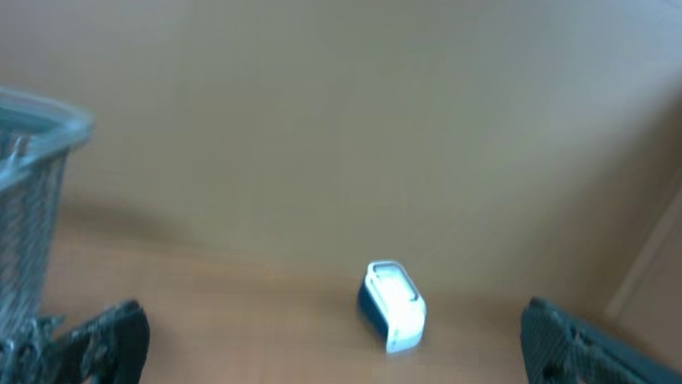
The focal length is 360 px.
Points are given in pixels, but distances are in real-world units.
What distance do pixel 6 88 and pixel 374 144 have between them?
0.611 meters

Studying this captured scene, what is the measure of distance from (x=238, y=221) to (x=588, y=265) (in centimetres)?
88.4

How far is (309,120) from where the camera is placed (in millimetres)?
663

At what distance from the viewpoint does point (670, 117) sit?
2.662 ft

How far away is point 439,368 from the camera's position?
1.914 ft

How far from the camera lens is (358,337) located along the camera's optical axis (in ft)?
1.961

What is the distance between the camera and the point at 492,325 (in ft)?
2.445

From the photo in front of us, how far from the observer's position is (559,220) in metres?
0.864

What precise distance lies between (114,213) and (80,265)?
0.117 metres

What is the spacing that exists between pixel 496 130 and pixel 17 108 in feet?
2.486

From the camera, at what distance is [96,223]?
25.95 inches

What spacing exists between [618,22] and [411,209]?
21.36 inches

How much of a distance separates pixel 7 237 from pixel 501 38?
0.761 m

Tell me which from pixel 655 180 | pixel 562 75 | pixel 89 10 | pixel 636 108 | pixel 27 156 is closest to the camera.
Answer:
pixel 27 156

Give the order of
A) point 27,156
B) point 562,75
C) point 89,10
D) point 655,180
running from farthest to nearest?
point 655,180 > point 562,75 > point 89,10 > point 27,156

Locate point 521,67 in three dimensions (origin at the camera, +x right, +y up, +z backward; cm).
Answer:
(35.2, 24.2, -70.3)

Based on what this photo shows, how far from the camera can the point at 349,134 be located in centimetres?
68.7

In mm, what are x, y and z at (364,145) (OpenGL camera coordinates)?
(45, 89, -702)

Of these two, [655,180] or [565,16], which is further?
[655,180]

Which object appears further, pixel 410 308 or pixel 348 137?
pixel 348 137

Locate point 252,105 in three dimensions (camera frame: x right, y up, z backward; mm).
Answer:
(-155, 152, -634)

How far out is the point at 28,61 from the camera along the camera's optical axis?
1.799ft
